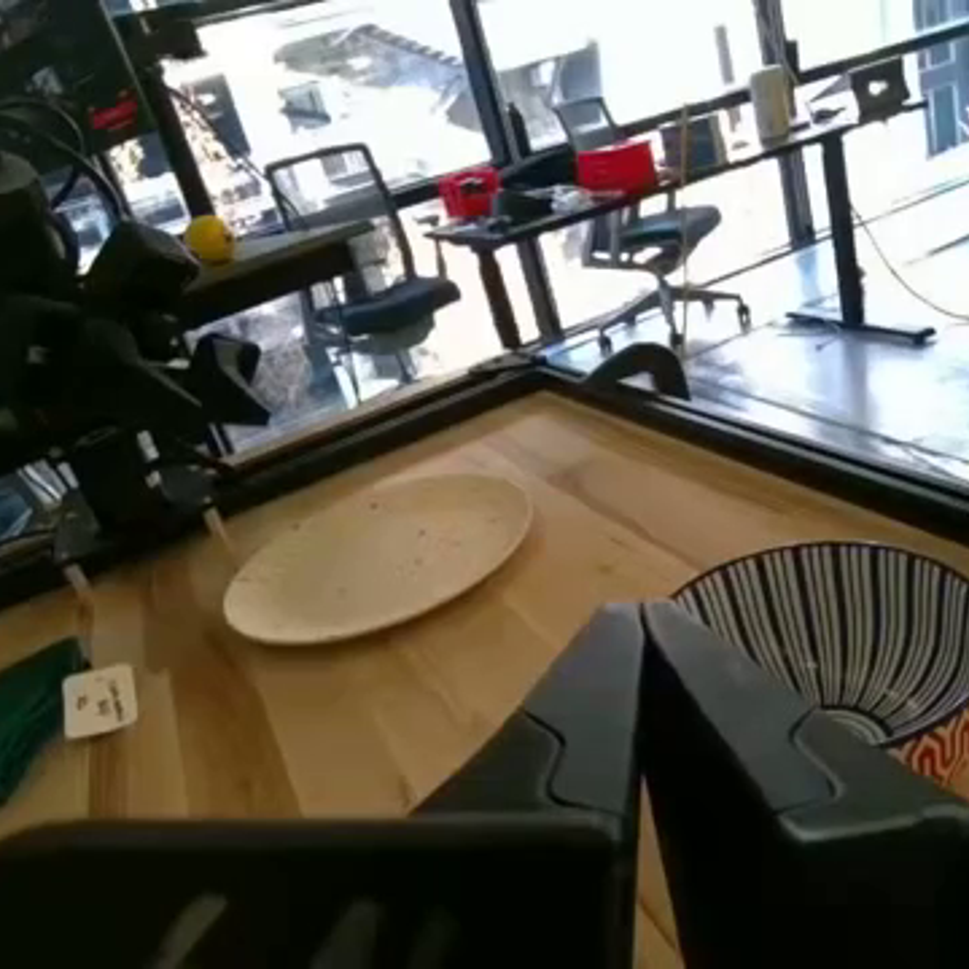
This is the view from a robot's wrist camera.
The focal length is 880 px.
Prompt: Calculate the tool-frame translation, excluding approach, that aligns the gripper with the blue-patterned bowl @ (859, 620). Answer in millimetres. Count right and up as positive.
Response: [109, -117]

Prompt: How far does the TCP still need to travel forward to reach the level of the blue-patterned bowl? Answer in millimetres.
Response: 214

